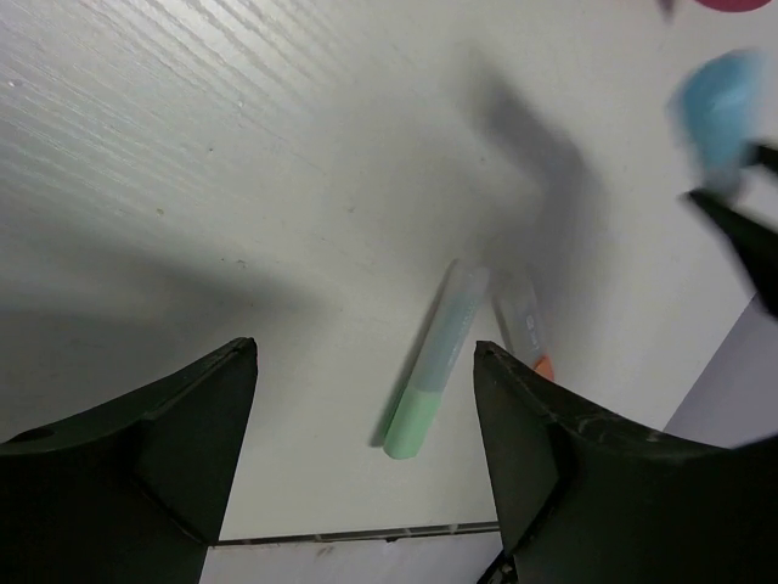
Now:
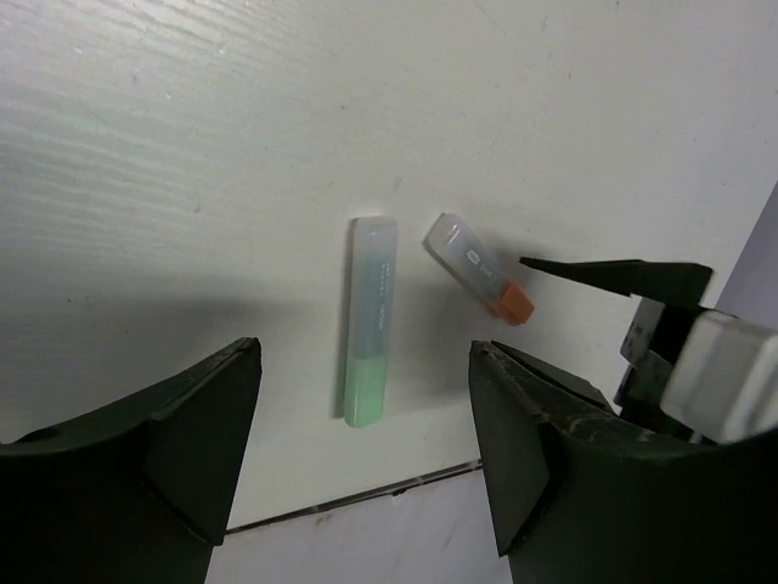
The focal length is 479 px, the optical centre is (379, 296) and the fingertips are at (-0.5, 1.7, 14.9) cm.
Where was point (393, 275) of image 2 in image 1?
[472, 319]
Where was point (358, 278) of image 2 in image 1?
[442, 314]
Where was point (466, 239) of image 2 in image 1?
[529, 305]
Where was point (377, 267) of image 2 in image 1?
[464, 307]
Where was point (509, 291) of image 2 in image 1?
[542, 365]
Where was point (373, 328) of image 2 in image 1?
[442, 364]
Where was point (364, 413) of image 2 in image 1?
[405, 445]
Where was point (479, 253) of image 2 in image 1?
[535, 321]
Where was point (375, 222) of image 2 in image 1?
[473, 264]
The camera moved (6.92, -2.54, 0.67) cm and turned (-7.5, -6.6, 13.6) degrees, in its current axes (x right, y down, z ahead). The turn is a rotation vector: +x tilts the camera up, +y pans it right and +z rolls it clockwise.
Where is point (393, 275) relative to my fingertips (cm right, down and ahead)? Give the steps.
Same point in image 1: (472, 319)
Lens distortion: small
With the camera's turn undone = (472, 319) rotated by (7.5, 6.6, -13.6) degrees = (526, 226)
Parallax in x = 526 − 393 = 133 px
Pixels from centre = 526 − 379 = 147 px
Depth = (focal length × move right − pixels from centre × move ahead) ÷ parallax = (479 × 6.92 − 147 × 0.67) ÷ 133 = (3314.68 − 98.49) ÷ 133 = 3216.19 ÷ 133 = 24.2 cm
Right of the camera = (x − centre x) × depth ÷ focal length = (393 − 379) × 24.2 ÷ 479 = 0.7 cm
Down from the camera = (y − centre y) × depth ÷ focal length = (275 − 296) × 24.2 ÷ 479 = -1.1 cm
Offset = (right, down, depth) − fingertips = (0.7, -1.1, 24.2) − (-0.5, 1.7, 14.9) = (1.2, -2.8, 9.3) cm
Is that point where the fingertips would close? no
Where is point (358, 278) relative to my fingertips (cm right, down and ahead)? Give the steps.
Same point in image 1: (442, 314)
Lens distortion: small
With the camera's turn undone = (442, 314) rotated by (7.5, 6.6, -13.6) degrees = (494, 229)
Parallax in x = 494 − 358 = 136 px
Pixels from centre = 494 − 379 = 115 px
Depth = (focal length × move right − pixels from centre × move ahead) ÷ parallax = (479 × 6.92 − 115 × 0.67) ÷ 136 = (3314.68 − 77.05) ÷ 136 = 3237.63 ÷ 136 = 23.8 cm
Right of the camera = (x − centre x) × depth ÷ focal length = (358 − 379) × 23.8 ÷ 479 = -1.0 cm
Down from the camera = (y − centre y) × depth ÷ focal length = (278 − 296) × 23.8 ÷ 479 = -0.9 cm
Offset = (right, down, depth) − fingertips = (-1.0, -0.9, 23.8) − (-0.5, 1.7, 14.9) = (-0.5, -2.6, 8.9) cm
Is that point where the fingertips would close? no
